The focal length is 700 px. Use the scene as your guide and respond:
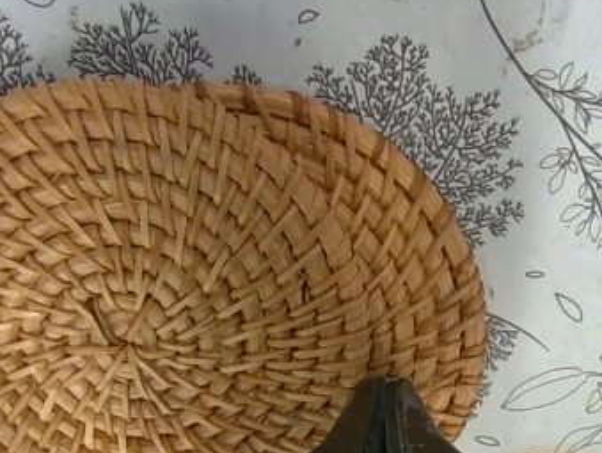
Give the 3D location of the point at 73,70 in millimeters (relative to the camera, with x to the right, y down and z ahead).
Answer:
(-43, -30, 145)

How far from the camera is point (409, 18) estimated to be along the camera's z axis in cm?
13.7

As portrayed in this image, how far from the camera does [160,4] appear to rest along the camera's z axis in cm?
14.1

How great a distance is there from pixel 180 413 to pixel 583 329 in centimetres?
8.9

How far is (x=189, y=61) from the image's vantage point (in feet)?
0.47

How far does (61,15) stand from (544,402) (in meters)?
0.13

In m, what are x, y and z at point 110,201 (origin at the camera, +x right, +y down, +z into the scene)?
(-0.035, -0.004, 0.137)

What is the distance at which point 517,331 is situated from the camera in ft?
0.49

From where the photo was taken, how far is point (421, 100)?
140mm

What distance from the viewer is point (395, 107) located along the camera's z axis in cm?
14.1

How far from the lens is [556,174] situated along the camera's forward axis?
0.463ft

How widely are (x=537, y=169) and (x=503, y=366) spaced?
0.146 ft

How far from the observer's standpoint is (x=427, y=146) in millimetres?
142

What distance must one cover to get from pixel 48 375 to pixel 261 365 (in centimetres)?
4.3

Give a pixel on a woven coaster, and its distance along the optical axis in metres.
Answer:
(171,294), 0.139 metres
